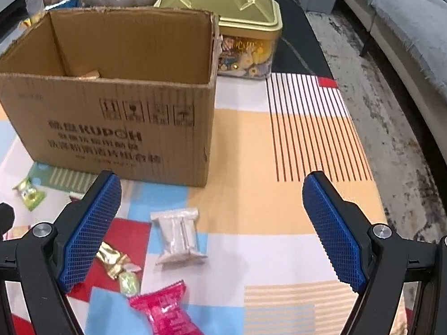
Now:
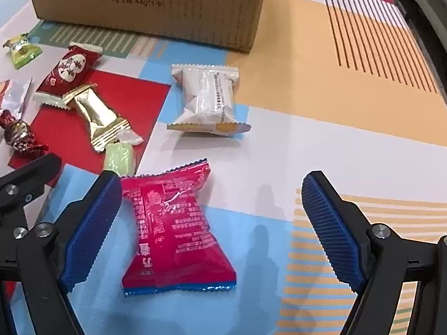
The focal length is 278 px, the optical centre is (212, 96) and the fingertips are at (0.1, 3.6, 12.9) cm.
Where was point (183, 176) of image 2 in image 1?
[171, 293]
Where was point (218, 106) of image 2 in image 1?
[185, 247]
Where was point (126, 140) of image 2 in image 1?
[129, 270]
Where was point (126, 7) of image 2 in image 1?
[107, 164]
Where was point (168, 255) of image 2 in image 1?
out of view
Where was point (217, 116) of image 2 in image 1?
[185, 254]
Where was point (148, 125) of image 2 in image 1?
[141, 256]
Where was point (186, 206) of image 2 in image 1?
[175, 312]
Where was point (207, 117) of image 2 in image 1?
[179, 255]
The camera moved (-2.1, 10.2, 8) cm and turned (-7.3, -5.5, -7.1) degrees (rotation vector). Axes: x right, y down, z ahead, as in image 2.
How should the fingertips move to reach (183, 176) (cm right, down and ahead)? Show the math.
In image 1: (171, 293)
Lens distortion: too large to triangulate
Depth ≈ 14.2 cm
Right of the camera = (x - centre x) × depth / focal length = (183 - 212) × 14.2 / 278 = -1.5 cm
Down from the camera = (y - centre y) × depth / focal length = (176 - 96) × 14.2 / 278 = 4.1 cm
From the fingertips = (right, down, depth) - fingertips = (-1.5, 4.1, 14.2) - (0.1, 3.6, 12.9) = (-1.6, 0.5, 1.3) cm
If I closed now, would that point be between the fingertips? maybe
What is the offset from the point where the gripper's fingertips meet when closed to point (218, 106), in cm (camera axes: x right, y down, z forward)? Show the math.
In image 1: (185, 247)
Lens distortion: too large to triangulate
Depth ≈ 16.8 cm
Right of the camera = (x - centre x) × depth / focal length = (218 - 212) × 16.8 / 278 = 0.4 cm
Down from the camera = (y - centre y) × depth / focal length = (106 - 96) × 16.8 / 278 = 0.6 cm
From the fingertips = (right, down, depth) - fingertips = (0.4, 0.6, 16.8) - (0.1, 3.6, 12.9) = (0.3, -3.0, 3.9) cm
If I closed now, would that point be between the fingertips? no
